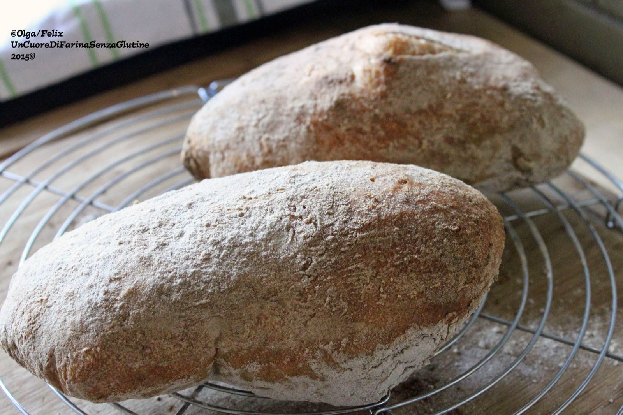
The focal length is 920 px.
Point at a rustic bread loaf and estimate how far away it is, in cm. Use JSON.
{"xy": [391, 111], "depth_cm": 47.7}
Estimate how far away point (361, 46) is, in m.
0.498
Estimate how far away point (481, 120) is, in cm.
47.8
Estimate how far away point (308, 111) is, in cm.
48.0
